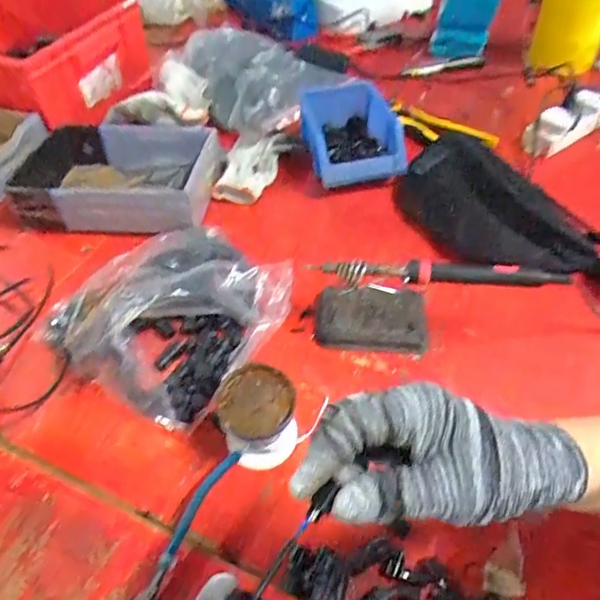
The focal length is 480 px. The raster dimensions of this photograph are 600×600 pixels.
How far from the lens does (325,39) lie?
1.00 metres

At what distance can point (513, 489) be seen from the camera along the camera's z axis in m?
0.23

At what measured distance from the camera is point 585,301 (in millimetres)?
533

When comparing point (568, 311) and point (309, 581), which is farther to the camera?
point (568, 311)

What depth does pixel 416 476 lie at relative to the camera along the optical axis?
23.0 centimetres

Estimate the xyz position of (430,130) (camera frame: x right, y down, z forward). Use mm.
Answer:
(207, -269, 759)

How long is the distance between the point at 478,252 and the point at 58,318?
0.51 metres

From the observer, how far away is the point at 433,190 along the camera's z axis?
647 mm

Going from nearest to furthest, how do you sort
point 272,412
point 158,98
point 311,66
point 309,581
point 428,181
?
point 309,581
point 272,412
point 428,181
point 158,98
point 311,66

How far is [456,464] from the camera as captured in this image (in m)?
0.23

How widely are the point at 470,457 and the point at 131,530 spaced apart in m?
0.30

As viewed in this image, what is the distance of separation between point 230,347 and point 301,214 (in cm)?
24.8

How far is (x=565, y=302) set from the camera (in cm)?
52.9

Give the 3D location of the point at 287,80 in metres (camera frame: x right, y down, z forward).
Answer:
(-0.023, -0.384, 0.829)

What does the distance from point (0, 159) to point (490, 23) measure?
1.08 metres

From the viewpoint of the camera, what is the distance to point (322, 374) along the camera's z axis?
19.56 inches

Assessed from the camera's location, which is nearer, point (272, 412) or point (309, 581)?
point (309, 581)

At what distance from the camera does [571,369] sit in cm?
50.3

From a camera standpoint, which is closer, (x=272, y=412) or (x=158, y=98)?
(x=272, y=412)

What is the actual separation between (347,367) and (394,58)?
2.415 ft

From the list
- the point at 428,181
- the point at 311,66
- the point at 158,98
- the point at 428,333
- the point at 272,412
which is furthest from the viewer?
the point at 311,66

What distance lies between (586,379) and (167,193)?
20.15 inches

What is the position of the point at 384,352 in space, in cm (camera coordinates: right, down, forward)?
(8.9, 5.6, 50.9)
